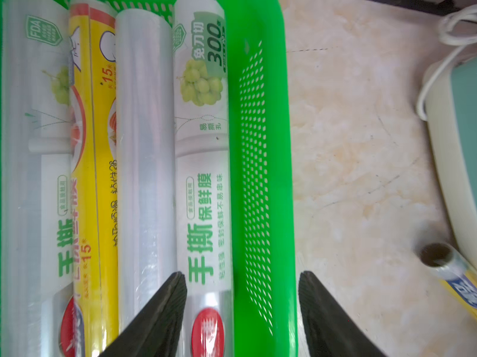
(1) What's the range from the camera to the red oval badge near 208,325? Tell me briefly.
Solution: About 15.6 centimetres.
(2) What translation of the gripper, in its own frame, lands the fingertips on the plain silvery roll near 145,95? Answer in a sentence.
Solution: Travel 7.9 centimetres to the left, 6.6 centimetres up and 11.3 centimetres forward.
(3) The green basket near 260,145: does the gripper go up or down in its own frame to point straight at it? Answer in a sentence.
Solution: In the gripper's own frame, the vertical direction toward the green basket near 260,145 is up.
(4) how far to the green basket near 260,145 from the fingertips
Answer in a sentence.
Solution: That's about 11.8 centimetres.
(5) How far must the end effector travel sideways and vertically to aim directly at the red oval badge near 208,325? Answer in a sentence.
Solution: You'd go 2.4 centimetres to the left and 8.3 centimetres down.
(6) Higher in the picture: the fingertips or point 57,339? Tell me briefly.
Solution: The fingertips are higher in the picture.
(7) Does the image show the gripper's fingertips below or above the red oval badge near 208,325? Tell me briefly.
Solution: The gripper's fingertips appear above the red oval badge near 208,325 in the image.
